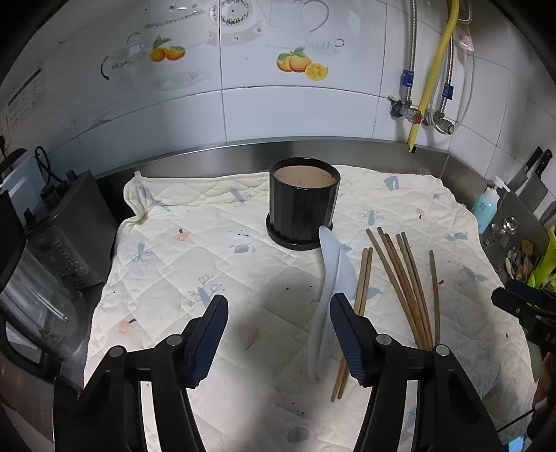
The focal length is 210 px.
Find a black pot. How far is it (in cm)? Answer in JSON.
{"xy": [302, 218], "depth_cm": 29.8}
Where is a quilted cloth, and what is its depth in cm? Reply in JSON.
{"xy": [195, 240], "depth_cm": 34.4}
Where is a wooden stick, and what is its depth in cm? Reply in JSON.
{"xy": [375, 243], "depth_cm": 34.0}
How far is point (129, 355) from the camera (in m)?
0.063
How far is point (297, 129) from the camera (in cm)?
39.2
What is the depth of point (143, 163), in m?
0.336
